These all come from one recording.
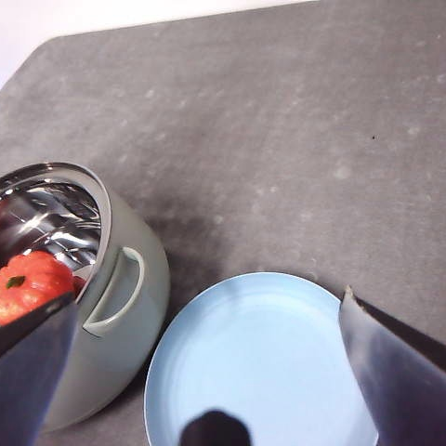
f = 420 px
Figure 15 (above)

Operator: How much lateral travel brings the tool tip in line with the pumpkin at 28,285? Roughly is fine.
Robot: Left by 17 cm
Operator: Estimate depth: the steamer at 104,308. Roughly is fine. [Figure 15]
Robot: 33 cm
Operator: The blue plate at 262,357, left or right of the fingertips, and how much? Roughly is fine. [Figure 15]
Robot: Right by 5 cm
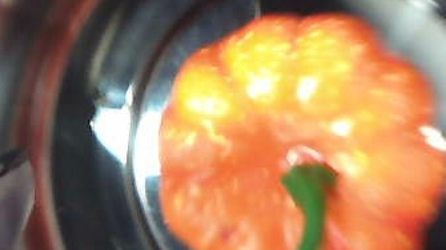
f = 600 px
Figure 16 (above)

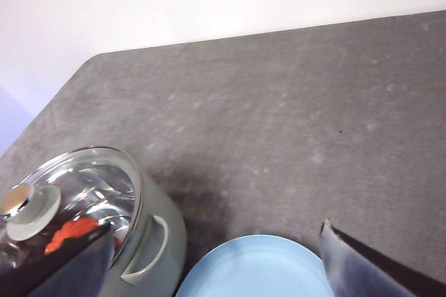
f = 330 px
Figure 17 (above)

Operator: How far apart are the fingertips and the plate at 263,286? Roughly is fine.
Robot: 29 cm
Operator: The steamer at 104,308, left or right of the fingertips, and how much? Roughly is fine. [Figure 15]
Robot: Left by 8 cm
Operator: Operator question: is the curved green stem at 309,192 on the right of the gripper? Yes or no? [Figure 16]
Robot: Yes
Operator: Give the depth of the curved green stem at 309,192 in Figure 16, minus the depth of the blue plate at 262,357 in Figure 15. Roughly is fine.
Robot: -24 cm
